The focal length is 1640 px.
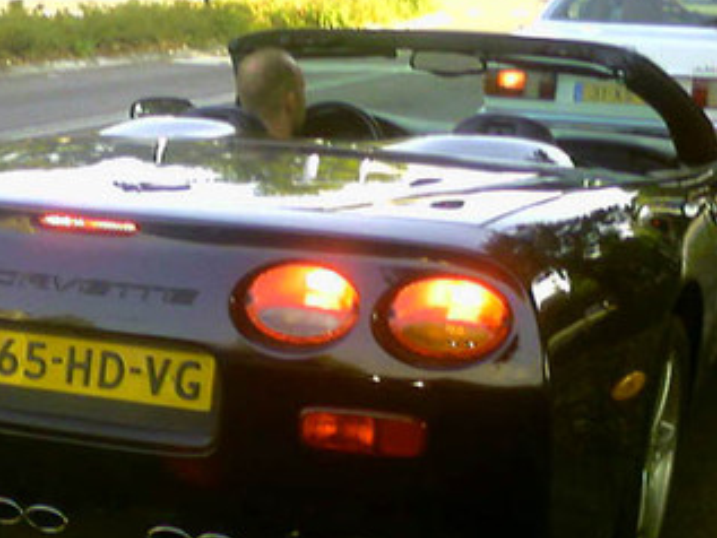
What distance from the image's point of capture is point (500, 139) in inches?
159

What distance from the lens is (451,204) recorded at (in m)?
3.25

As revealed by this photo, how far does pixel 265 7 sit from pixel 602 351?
2699 cm

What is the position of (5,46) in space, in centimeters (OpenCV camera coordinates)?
(-481, -304, 2223)

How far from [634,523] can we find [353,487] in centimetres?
78

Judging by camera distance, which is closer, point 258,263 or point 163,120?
point 258,263

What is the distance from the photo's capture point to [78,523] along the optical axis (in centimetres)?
325

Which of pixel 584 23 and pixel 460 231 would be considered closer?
pixel 460 231

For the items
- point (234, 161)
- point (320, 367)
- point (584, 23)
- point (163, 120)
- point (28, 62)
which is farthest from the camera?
point (28, 62)

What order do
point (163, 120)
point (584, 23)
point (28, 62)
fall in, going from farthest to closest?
point (28, 62)
point (584, 23)
point (163, 120)

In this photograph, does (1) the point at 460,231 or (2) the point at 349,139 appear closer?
(1) the point at 460,231

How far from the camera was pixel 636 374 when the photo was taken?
133 inches

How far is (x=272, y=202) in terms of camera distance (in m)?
3.19

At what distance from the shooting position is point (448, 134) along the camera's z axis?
429cm

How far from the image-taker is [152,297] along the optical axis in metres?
2.98

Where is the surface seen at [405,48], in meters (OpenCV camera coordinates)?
(0.13, -0.62, 4.62)

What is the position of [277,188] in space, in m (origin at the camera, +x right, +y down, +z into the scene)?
(-0.17, -0.16, 3.35)

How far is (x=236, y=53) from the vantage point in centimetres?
494

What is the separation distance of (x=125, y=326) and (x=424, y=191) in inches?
29.5

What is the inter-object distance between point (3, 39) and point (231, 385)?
788 inches

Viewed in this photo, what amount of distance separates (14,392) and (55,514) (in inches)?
10.5

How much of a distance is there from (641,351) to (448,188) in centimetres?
52

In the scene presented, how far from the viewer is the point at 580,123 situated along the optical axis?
15.8ft
